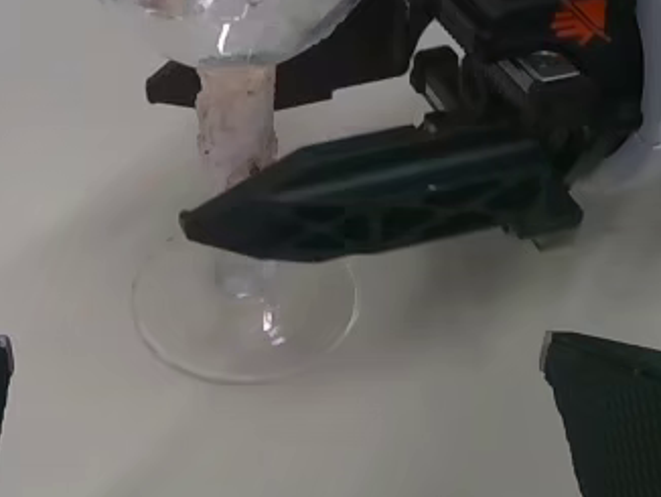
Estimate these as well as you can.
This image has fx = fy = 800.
Input: Give the 3D distance separating the spot at column 589, row 88 and the spot at column 215, row 396. Measure in centimetres. Leave out the unit.
Output: 11.6
Input: Tell me which of the spot at column 219, row 327 and the spot at column 589, row 88 sits nearer to the lens.
Output: spot at column 589, row 88
Input: What depth does the camera see the spot at column 402, row 43 at in centimetres? Leave out the unit.
Output: 23.3
Input: What distance is the spot at column 215, row 396 from the camera at in centimetres? Leave out the unit.
Output: 21.1
Input: Is the spot at column 528, row 297 less than 10 centimeters out from the lens? Write 1 for yes and 0 for no.
Output: 0
Input: Estimate depth: the spot at column 339, row 333. Measure in centimetres. Leave out the unit.
Output: 22.7
